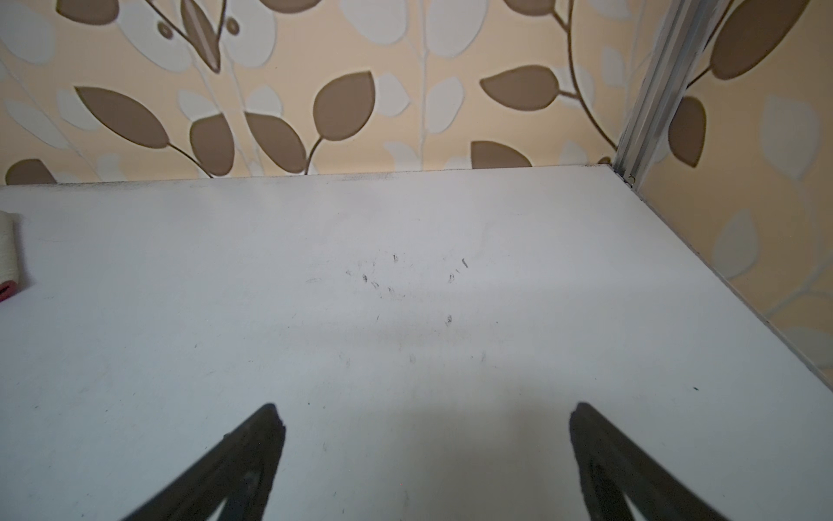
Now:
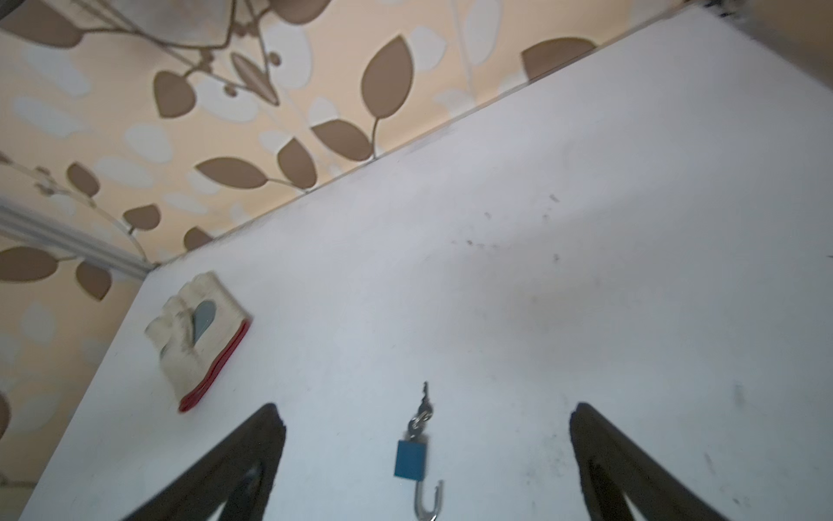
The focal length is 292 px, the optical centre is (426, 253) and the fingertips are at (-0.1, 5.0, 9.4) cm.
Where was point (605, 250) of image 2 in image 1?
[497, 324]
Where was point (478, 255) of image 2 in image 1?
[368, 294]
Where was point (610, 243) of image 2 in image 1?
[504, 319]
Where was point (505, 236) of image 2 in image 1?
[405, 283]
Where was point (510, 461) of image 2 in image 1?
out of view
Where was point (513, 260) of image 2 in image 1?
[404, 310]
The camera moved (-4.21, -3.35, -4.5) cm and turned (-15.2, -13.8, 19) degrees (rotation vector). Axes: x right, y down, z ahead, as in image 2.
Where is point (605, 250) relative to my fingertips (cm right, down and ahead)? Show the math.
Match in image 1: (497, 324)
Lens distortion: small, but non-square pixels can throw off triangulation
Estimated depth ~ 25.9 cm
Right of the camera ~ 15.7 cm
Down from the camera ~ -0.2 cm
From the fingertips = (right, down, depth) - fingertips = (15.7, -0.2, 25.9) - (-0.1, 5.0, 9.4) = (15.8, -5.2, 16.5) cm
Between the fingers? no
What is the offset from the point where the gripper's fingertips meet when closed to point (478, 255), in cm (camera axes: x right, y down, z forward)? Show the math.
Match in image 1: (368, 294)
Lens distortion: small
Corrected for the turn = (368, 294) rotated by (15.2, 13.8, -19) degrees = (442, 222)
Parallax in x = 442 - 478 = -36 px
Pixels from centre = 442 - 426 = 16 px
Depth = (focal length * move right - pixels from centre * move ahead) / parallax = (292 * (-4.21) - 16 * (-4.5)) / (-36) = (-1229.32 - (-72)) / (-36) = -1157.32 / (-36) = 32.1 cm
Right of the camera = (x - centre x) * depth / focal length = (478 - 426) * 32.1 / 292 = 5.7 cm
Down from the camera = (y - centre y) * depth / focal length = (255 - 253) * 32.1 / 292 = 0.2 cm
From the fingertips = (right, down, depth) - fingertips = (5.7, 0.2, 32.1) - (-0.1, 5.0, 9.4) = (5.8, -4.8, 22.7) cm
Between the fingers? no
